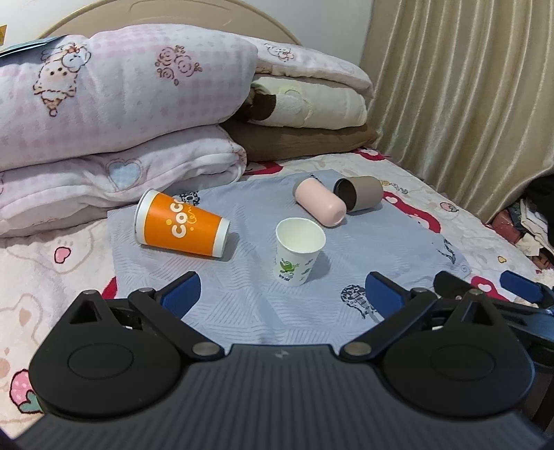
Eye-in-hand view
Operator: To slide the small white paper cup @ (299, 256) away from the folded pink blankets @ (114, 114), which way should I push it, right or left, from the camera's view? Format: JSON
Robot: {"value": "right"}
Operator: If the image were flipped so that up becomes down, which side of the small white paper cup @ (299, 256) would the orange cup @ (182, 229) be on, left or right? Format: JSON
Robot: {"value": "left"}
Operator: Consider two claims. First: the pink cup @ (320, 203) is farther from the lens than the small white paper cup @ (299, 256). Second: the small white paper cup @ (299, 256) is farther from the lens than the pink cup @ (320, 203). Which one is wrong, the second claim or the first claim? Format: JSON
Robot: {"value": "the second claim"}
Operator: Which wording, farther from or closer to, turns 'the small white paper cup @ (299, 256) is ___ the lens than the taupe cup @ (359, 194)' into an incorrect statement? Format: JSON
Robot: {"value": "farther from"}
Operator: Sorting detections by x descending, would the pale blue cloth @ (363, 249) come after or before an object sitting exactly at the image centre? Format: JSON
Robot: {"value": "before"}
Operator: Considering only the pink cup @ (320, 203) and the folded pink blankets @ (114, 114), is the pink cup @ (320, 203) in the background or the foreground? Format: JSON
Robot: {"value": "the background"}
